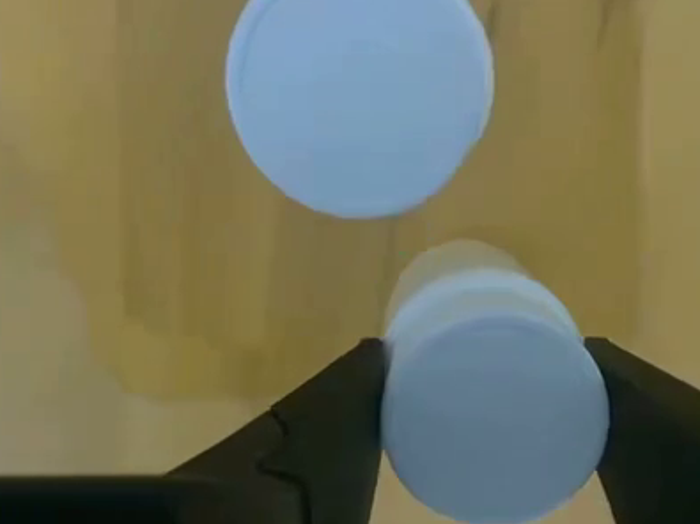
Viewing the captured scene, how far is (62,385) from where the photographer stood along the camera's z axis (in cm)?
19.9

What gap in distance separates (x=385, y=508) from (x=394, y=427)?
4.71 inches

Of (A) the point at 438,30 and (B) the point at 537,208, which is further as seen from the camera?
(B) the point at 537,208

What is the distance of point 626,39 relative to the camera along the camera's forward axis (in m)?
0.131

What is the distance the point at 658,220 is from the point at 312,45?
110mm

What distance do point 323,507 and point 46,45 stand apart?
0.486 feet

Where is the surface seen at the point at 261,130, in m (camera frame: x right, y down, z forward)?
(-0.012, -0.019, 0.084)

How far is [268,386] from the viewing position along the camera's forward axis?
0.184 m

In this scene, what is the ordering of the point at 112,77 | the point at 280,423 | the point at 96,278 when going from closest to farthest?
the point at 280,423, the point at 112,77, the point at 96,278

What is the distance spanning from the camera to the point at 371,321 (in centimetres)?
17.0

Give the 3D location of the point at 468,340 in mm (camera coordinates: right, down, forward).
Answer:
(18, 12, 84)

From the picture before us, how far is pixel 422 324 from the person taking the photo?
90mm

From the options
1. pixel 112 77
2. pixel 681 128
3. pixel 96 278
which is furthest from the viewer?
pixel 96 278

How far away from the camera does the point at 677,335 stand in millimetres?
153

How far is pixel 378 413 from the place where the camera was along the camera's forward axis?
0.090 m

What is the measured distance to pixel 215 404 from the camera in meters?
0.191

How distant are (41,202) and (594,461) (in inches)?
6.42

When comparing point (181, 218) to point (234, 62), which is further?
point (181, 218)

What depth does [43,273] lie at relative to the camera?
18.6cm

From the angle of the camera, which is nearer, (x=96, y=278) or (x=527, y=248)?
(x=527, y=248)

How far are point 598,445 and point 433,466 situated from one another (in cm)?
2.6

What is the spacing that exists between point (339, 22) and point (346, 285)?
0.324ft

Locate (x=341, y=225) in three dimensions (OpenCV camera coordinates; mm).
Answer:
(-2, -10, 162)
